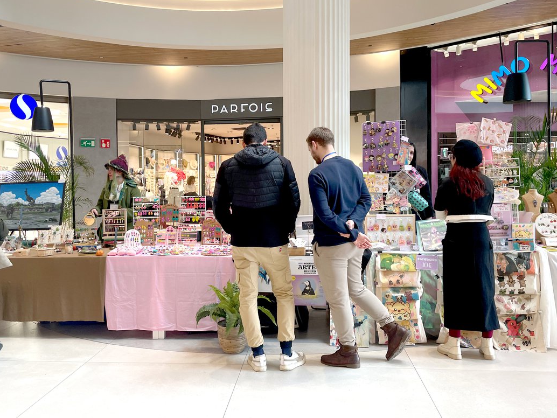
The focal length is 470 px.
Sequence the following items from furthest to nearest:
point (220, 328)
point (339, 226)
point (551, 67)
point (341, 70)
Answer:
1. point (551, 67)
2. point (341, 70)
3. point (220, 328)
4. point (339, 226)

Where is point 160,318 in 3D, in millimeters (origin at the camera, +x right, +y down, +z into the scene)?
(-1035, 959, 4094)

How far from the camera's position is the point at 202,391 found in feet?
9.92

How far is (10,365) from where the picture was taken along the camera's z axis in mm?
3544

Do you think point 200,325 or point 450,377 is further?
point 200,325

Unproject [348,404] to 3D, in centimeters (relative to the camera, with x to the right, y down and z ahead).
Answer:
(42, 118, 282)

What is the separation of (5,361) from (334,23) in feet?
13.7

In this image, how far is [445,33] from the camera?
7.44 meters

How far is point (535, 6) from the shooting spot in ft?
20.8

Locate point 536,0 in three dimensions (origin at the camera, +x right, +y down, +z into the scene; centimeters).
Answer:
(337, -271, 613)

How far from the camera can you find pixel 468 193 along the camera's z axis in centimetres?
347

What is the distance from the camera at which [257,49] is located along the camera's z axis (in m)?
7.75

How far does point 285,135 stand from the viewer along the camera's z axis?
482 centimetres

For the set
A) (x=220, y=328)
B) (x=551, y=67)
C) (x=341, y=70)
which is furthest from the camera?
(x=551, y=67)

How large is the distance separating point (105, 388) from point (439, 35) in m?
7.04

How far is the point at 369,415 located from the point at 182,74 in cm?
783

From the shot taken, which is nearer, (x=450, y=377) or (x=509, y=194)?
(x=450, y=377)

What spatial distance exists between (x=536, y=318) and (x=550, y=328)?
17 centimetres

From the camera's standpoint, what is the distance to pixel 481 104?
27.7 feet

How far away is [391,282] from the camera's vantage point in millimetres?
3829

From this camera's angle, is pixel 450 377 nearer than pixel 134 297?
Yes

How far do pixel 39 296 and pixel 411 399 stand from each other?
10.6 feet

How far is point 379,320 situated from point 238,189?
4.69 feet
